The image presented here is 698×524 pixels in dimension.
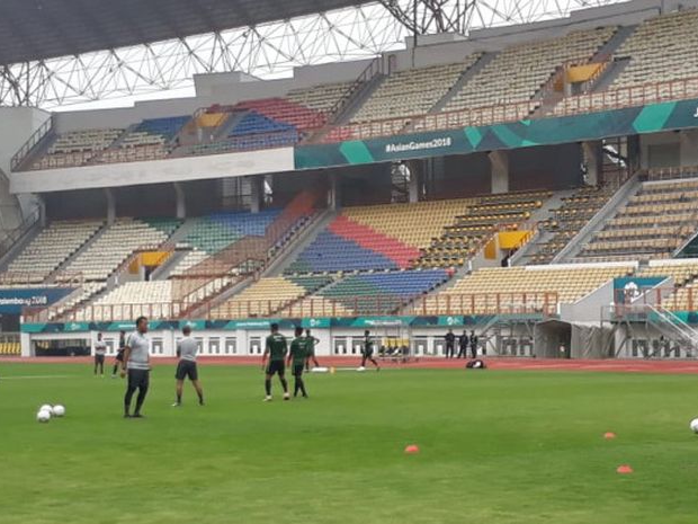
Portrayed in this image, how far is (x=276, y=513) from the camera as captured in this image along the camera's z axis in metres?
12.3

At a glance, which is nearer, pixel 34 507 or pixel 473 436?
pixel 34 507

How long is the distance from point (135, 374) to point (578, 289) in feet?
114

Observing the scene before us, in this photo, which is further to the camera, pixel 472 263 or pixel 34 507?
pixel 472 263

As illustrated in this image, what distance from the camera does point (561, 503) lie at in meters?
12.7

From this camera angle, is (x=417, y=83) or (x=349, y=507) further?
(x=417, y=83)

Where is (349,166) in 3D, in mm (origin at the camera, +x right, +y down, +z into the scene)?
(33, -5699, 74125)

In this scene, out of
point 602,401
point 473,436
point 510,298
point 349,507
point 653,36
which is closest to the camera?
point 349,507

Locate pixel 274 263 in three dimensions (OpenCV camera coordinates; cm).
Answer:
(-445, 7, 7395)

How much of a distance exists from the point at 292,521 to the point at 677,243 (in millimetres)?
49186

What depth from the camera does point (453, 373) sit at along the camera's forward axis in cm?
4274

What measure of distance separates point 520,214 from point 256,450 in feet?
169

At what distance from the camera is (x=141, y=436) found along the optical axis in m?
20.2

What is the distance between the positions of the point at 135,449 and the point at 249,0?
208 feet

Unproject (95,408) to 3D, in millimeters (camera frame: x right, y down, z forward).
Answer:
(-5552, 3201, 27234)

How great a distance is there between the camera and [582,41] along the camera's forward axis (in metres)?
74.0

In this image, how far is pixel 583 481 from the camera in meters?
14.1

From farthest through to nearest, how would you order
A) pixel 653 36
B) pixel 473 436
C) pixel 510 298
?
pixel 653 36 > pixel 510 298 > pixel 473 436

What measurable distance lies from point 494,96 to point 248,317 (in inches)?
780

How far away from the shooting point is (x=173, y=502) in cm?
1314

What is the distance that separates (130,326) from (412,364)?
21724 mm

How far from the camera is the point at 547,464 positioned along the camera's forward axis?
15.7 m

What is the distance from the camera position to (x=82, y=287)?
77.0 m
